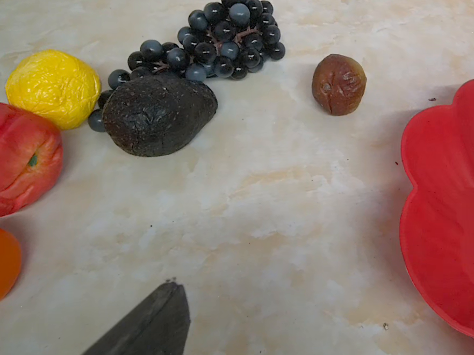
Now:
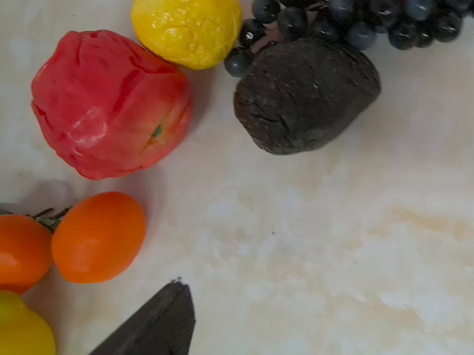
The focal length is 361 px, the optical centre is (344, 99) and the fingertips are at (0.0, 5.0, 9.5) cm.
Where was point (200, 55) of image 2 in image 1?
[68, 106]
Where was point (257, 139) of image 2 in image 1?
[126, 147]
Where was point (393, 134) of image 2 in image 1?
[235, 134]
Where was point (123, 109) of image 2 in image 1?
[7, 131]
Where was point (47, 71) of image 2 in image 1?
out of view
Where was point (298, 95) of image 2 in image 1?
[154, 95]
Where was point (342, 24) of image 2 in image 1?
[180, 68]
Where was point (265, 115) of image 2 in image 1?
[129, 112]
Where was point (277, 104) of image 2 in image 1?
[137, 103]
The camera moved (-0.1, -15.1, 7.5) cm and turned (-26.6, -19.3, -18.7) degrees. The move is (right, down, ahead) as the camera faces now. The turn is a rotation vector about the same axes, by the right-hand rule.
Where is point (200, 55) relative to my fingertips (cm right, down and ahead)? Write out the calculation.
In image 1: (68, 106)
Lens distortion: small
Corrected for the turn = (68, 106) rotated by (26.6, 19.3, 18.7) degrees = (239, -128)
Shift in y = -128 − 55 = -183 px
Pixels from centre = -128 − 99 = -227 px
Depth = (focal length × move down − pixels from centre × move ahead) ÷ shift = (361 × (-15.1) − (-227) × 7.5) ÷ (-183) = (-5451.1 − (-1702.5)) ÷ (-183) = -3748.6 ÷ (-183) = 20.5 cm
Right of the camera = (x − centre x) × depth ÷ focal length = (200 − 344) × 20.5 ÷ 361 = -8.2 cm
Down from the camera = (y − centre y) × depth ÷ focal length = (55 − 99) × 20.5 ÷ 361 = -2.5 cm
Offset = (right, down, depth) − fingertips = (-8.2, -2.5, 20.5) − (0.0, 5.0, 9.5) = (-8.2, -7.5, 11.0) cm
Between the fingers? no
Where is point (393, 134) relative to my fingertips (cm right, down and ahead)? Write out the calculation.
In image 1: (235, 134)
Lens distortion: small
Corrected for the turn = (235, 134) rotated by (26.6, 19.3, 18.7) degrees = (379, -55)
Shift in y = -55 − 134 = -189 px
Pixels from centre = -55 − 99 = -154 px
Depth = (focal length × move down − pixels from centre × move ahead) ÷ shift = (361 × (-15.1) − (-154) × 7.5) ÷ (-189) = (-5451.1 − (-1155)) ÷ (-189) = -4296.1 ÷ (-189) = 22.7 cm
Right of the camera = (x − centre x) × depth ÷ focal length = (393 − 344) × 22.7 ÷ 361 = 3.1 cm
Down from the camera = (y − centre y) × depth ÷ focal length = (134 − 99) × 22.7 ÷ 361 = 2.2 cm
Offset = (right, down, depth) − fingertips = (3.1, 2.2, 22.7) − (0.0, 5.0, 9.5) = (3.1, -2.8, 13.2) cm
Between the fingers? no
